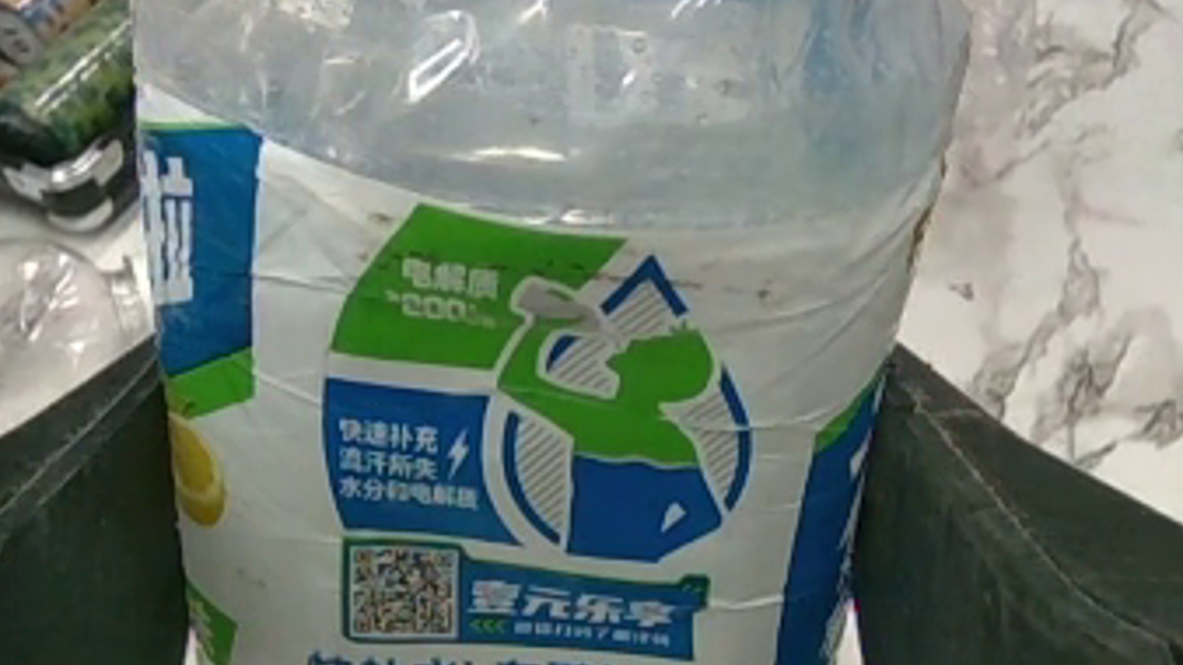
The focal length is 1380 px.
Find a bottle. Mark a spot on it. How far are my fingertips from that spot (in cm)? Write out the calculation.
Where the fingertips would meet: pixel (531, 368), depth: about 14.9 cm
Bottle: pixel (554, 29), depth: about 9.9 cm
Forward = object depth - fingertip depth = 9.9 - 14.9 = -5.0 cm
Right of the fingertips: about 0.4 cm
Down from the fingertips: about -3.1 cm
Distance = sqrt(forward^2 + right^2 + down^2) = sqrt((-5.0)^2 + 0.4^2 + (-3.1)^2) = 5.9 cm
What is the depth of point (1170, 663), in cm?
6.5
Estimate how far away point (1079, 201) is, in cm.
48.5
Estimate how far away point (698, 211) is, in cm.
9.8
